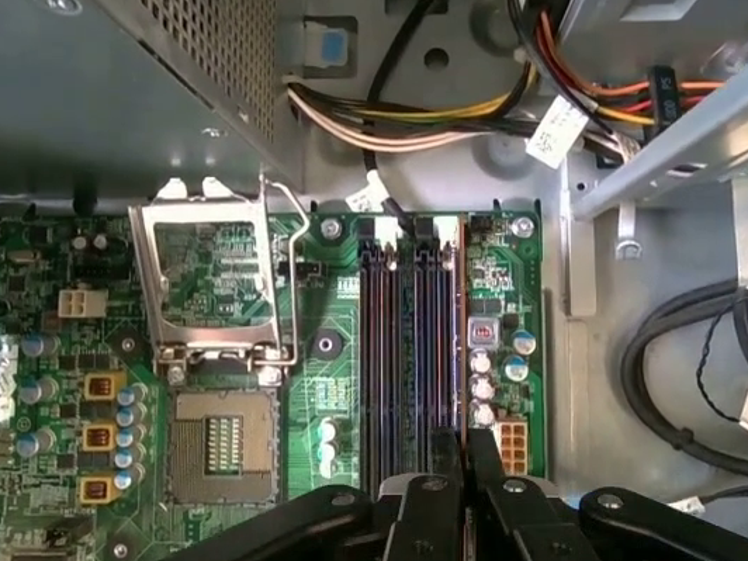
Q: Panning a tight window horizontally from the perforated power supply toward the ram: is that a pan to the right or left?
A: Right
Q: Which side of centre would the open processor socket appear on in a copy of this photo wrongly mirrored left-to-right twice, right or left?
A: Left
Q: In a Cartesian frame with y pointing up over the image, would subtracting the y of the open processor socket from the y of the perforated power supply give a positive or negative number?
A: Positive
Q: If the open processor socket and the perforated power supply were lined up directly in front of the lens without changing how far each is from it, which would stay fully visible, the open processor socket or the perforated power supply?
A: The perforated power supply
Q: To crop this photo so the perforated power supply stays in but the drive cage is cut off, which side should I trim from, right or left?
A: Right
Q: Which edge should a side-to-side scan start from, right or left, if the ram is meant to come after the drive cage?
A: Right
